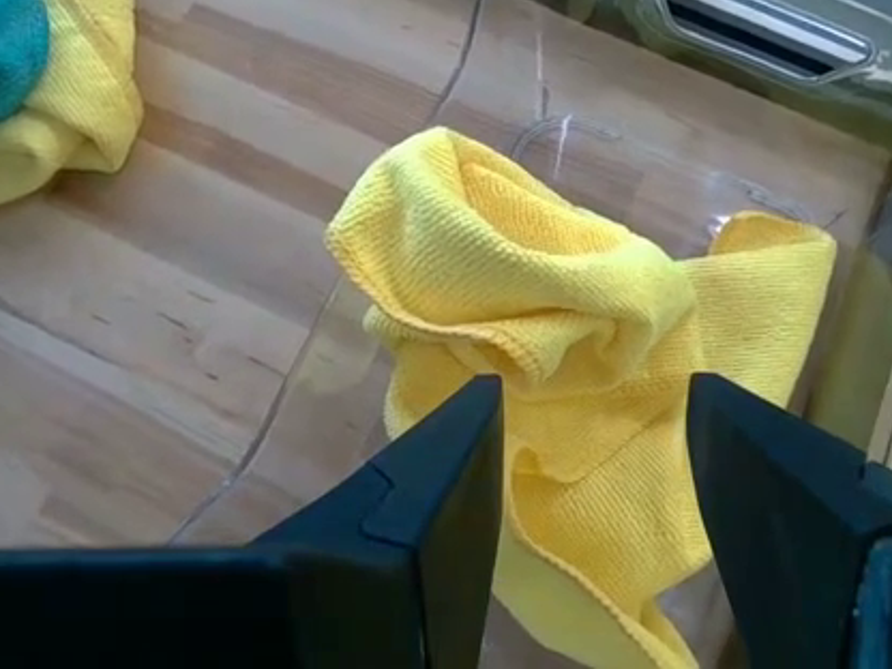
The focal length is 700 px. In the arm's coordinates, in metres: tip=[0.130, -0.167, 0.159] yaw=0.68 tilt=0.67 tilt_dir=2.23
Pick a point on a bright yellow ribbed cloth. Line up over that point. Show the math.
Bright yellow ribbed cloth: pixel (571, 359)
Spot straight below the gripper: (565, 460)
Error right in the picture ≈ 0.001 m
Error up in the picture ≈ 0.028 m
Picture right, in the arm's axes = (cos(yaw), sin(yaw)) = (cos(0.68), sin(0.68)) = (0.778, 0.629)
Picture up, in the arm's axes = (-sin(yaw), cos(yaw)) = (-0.629, 0.778)
Move = error right × picture right + error up × picture up = 0.001 × (0.778, 0.629) + 0.028 × (-0.629, 0.778) = (-0.017, 0.022) m
Goal = tip + move = (0.130, -0.167) + (-0.017, 0.022) = (0.113, -0.145) m
Length of the move = √((-0.017)² + 0.022²) = 0.028 m
Lined up already (within 0.02 m)? 0.028 ≥ 0.02, so no
